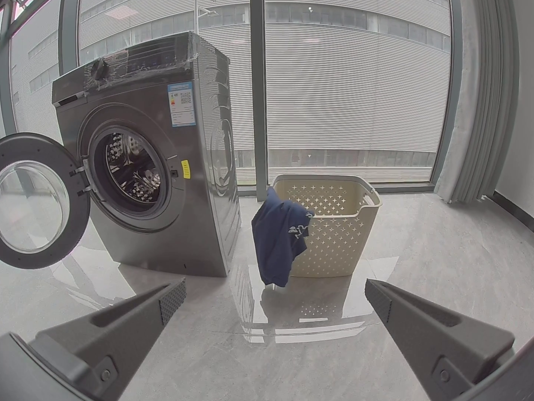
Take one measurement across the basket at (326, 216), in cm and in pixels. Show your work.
Actual size ≈ 41.7 cm
Opposite edges: (326, 175), (326, 277)
Size in the image = 277 - 175 = 102 px
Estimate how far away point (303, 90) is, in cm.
112.4
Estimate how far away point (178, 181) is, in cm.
53.3
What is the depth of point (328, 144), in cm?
127.5
